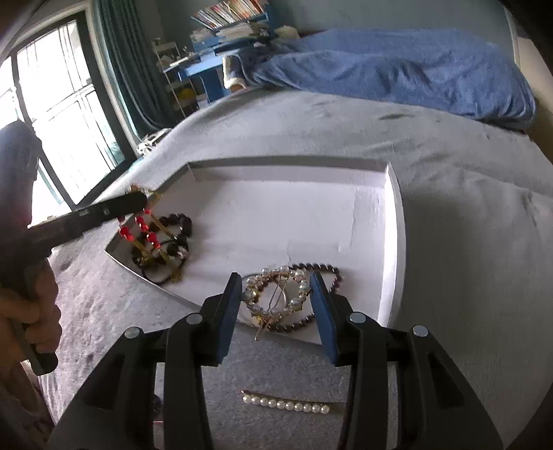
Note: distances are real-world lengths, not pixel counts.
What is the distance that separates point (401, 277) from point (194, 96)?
2336 mm

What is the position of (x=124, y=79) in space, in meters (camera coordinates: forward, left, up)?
(1.134, 1.270, 1.251)

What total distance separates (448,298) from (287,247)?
0.152 m

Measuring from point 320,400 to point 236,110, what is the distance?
0.749 meters

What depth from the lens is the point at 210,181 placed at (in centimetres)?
31.3

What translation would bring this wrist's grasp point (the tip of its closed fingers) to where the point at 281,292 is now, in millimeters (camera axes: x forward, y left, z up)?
(31, -5, -14)

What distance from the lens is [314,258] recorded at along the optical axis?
0.179 meters

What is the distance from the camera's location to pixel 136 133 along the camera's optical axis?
1.484m

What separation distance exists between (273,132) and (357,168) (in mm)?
261

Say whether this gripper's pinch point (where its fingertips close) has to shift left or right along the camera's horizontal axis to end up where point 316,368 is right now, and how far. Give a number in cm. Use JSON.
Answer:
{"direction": "right", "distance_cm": 2.7}

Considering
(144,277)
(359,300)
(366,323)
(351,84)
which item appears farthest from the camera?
(351,84)

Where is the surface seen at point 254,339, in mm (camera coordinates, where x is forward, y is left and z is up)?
(139, 14, -82)

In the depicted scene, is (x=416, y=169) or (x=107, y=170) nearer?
(x=416, y=169)

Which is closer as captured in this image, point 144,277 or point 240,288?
point 240,288

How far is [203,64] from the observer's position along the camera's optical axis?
115.1cm

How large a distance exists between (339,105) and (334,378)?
62.1cm

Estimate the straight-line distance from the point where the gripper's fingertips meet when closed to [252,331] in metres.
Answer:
0.046

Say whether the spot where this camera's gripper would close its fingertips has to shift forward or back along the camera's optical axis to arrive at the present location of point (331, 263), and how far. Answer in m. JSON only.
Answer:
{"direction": "forward", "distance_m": 0.042}

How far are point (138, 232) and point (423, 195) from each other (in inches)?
14.35

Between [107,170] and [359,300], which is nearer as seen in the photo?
[359,300]

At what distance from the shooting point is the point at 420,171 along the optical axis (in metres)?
0.241

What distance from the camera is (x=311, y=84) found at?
27.89 inches

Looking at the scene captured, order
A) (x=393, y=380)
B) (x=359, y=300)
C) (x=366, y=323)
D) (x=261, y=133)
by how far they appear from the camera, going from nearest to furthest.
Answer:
(x=366, y=323), (x=393, y=380), (x=359, y=300), (x=261, y=133)

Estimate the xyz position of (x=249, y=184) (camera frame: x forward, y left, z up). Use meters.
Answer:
(0.283, 0.034, 0.058)

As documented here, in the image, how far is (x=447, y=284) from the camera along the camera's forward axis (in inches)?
5.07

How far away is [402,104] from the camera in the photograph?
527mm

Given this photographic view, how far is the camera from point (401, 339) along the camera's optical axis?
64mm
